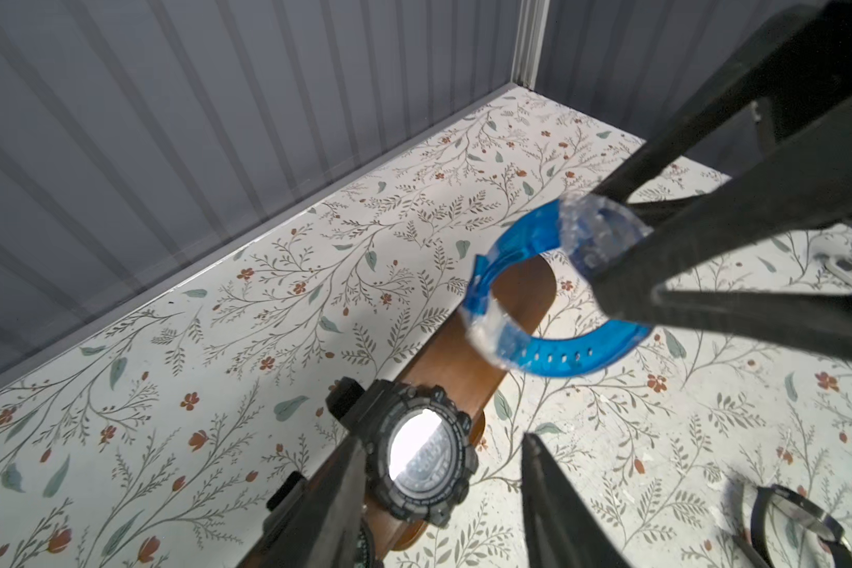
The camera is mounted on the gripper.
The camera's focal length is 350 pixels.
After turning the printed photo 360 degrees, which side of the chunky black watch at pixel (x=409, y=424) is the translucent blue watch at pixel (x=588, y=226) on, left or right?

right

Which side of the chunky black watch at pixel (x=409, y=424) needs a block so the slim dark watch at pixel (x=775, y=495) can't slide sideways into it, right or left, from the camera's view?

right

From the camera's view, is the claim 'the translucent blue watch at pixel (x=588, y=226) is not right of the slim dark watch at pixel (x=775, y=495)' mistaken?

no

